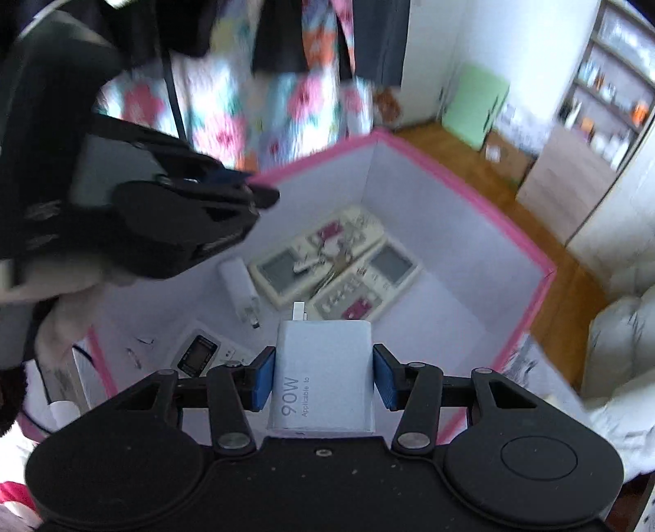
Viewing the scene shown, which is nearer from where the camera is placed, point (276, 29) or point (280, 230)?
point (280, 230)

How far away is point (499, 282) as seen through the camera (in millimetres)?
240

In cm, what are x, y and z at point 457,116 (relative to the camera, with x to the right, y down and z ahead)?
(99.9, -125.0, 187.4)

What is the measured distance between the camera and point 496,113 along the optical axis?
152.8cm

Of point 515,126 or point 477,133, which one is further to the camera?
point 477,133

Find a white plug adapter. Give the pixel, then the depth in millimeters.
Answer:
[237,282], 236 millimeters

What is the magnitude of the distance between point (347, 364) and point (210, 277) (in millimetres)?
165

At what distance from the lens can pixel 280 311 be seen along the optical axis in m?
0.26

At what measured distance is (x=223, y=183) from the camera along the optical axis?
0.16 meters

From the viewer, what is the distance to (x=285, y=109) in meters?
0.86

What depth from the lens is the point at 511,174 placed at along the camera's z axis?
1.64 metres

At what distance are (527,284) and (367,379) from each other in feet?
0.60

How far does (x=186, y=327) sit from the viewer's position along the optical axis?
0.24 metres

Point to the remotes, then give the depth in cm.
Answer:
(310, 254), 28.5 cm

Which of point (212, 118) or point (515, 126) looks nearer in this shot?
point (212, 118)

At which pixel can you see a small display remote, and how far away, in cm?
(201, 351), 23.2 cm

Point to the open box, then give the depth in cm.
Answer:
(470,192), 22.2 cm

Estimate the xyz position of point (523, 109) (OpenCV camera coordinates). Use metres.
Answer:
(1.272, -1.114, 1.394)

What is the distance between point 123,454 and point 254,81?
2.970ft

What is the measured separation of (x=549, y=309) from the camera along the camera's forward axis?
1.18 metres

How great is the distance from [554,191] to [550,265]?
173.2 cm
